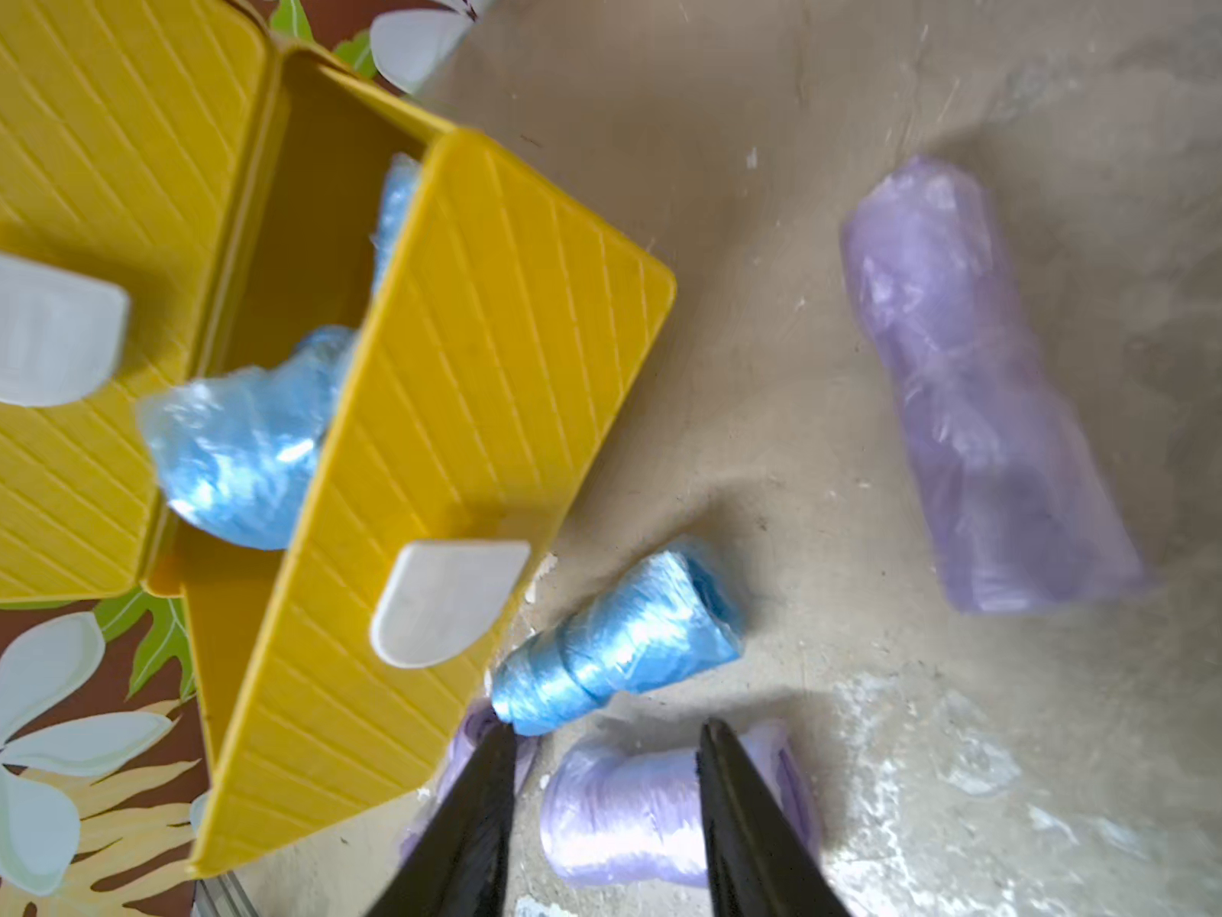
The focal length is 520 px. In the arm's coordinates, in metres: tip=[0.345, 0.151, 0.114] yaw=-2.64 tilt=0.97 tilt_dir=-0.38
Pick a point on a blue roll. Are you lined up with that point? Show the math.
Blue roll: pixel (659, 632)
Going straight down, the gripper lands at: (821, 680)
Gap right in the image ≈ -0.042 m
Gap up in the image ≈ 0.013 m
Image right, in the arm's axes = (cos(yaw), sin(yaw)) = (cos(-2.64), sin(-2.64)) = (-0.877, -0.481)
Image up, in the arm's axes = (-sin(yaw), cos(yaw)) = (0.481, -0.877)
Move = gap right · image right + gap up · image up = -0.042 · (-0.877, -0.481) + 0.013 · (0.481, -0.877) = (0.043, 0.009) m
New position = tip + move = (0.345, 0.151) + (0.043, 0.009) = (0.388, 0.160) m
Distance to move = √(0.043² + 0.009²) = 0.044 m
Lined up (within 0.02 m)? 0.044 ≥ 0.02, so no
